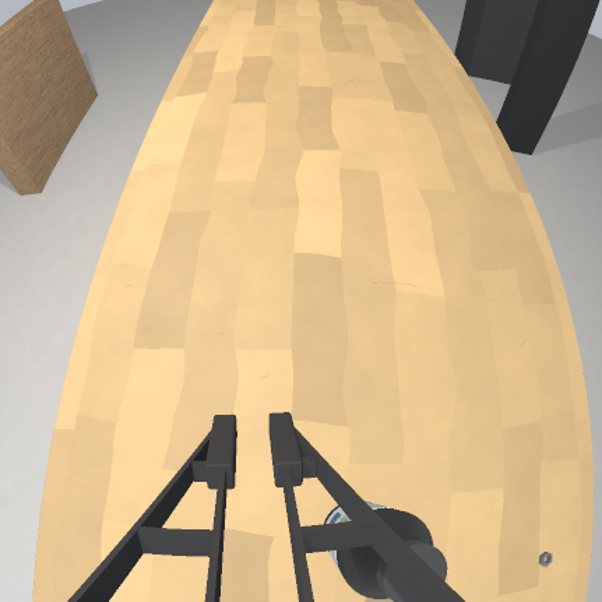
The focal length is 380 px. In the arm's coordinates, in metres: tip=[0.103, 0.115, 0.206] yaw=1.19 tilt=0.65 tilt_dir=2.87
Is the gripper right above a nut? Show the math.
Nut: pixel (548, 560)
Spot straight below the gripper: (274, 457)
Offset right in the image ~ 0.257 m
Offset up in the image ~ -0.149 m
Image right, in the arm's axes = (cos(yaw), sin(yaw)) = (cos(1.19), sin(1.19)) = (0.372, 0.928)
Image up, in the arm's axes = (-sin(yaw), cos(yaw)) = (-0.928, 0.372)
Move = offset right * image right + offset up * image up = 0.257 * (0.372, 0.928) + (-0.149) * (-0.928, 0.372) = (0.234, 0.183) m
Target = tip + move = (0.103, 0.115) + (0.234, 0.183) = (0.337, 0.298) m
Distance to move = sqrt(0.234**2 + 0.183**2) = 0.297 m
Lined up (within 0.02 m)? 0.297 >= 0.02, so no
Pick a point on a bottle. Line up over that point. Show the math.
Bottle: pixel (368, 560)
Spot straight below the gripper: (274, 457)
Offset right in the image ~ 0.048 m
Offset up in the image ~ -0.066 m
Image right, in the arm's axes = (cos(yaw), sin(yaw)) = (cos(1.19), sin(1.19)) = (0.372, 0.928)
Image up, in the arm's axes = (-sin(yaw), cos(yaw)) = (-0.928, 0.372)
Move = offset right * image right + offset up * image up = 0.048 * (0.372, 0.928) + (-0.066) * (-0.928, 0.372) = (0.079, 0.020) m
Target = tip + move = (0.103, 0.115) + (0.079, 0.020) = (0.182, 0.135) m
Distance to move = sqrt(0.079**2 + 0.020**2) = 0.081 m
Lined up already (within 0.02 m)? 0.081 >= 0.02, so no
